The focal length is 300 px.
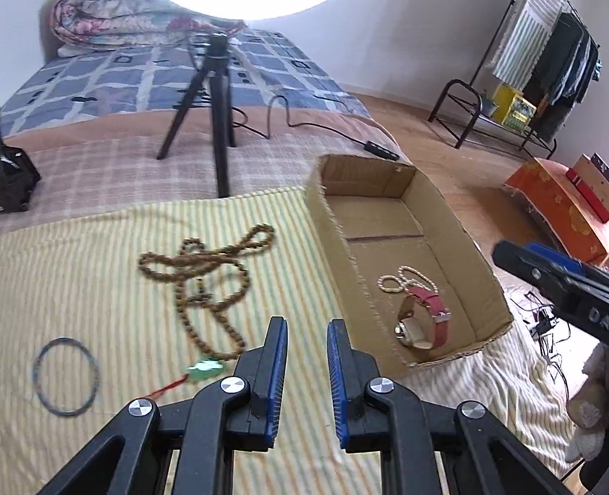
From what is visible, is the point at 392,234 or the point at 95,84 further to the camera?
the point at 95,84

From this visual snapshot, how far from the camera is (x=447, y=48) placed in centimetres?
156.7

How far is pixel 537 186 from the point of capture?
1225 mm

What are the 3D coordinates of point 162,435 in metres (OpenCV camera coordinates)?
(-0.036, 0.048, 0.060)

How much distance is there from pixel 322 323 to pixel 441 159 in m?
1.453

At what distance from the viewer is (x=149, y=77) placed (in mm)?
589

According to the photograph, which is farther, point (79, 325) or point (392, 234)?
point (392, 234)

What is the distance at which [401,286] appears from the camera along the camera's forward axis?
32.7 cm

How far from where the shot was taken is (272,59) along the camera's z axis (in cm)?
87.2

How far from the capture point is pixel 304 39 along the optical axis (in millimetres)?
1387

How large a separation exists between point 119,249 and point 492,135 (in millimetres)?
2794

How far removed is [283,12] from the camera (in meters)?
0.247

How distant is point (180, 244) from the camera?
29.5cm

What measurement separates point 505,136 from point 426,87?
103.8 centimetres

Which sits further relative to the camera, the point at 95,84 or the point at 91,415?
the point at 95,84

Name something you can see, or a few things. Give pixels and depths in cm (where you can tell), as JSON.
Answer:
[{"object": "green pendant", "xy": [205, 369], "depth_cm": 22.2}, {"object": "wooden bead necklace", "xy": [206, 285]}, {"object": "thin dark bangle", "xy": [65, 383]}, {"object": "striped cloth", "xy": [59, 294], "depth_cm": 21.8}]

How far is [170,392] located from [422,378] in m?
0.235

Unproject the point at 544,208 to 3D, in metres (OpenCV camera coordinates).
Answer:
(1.257, -0.209, 1.206)
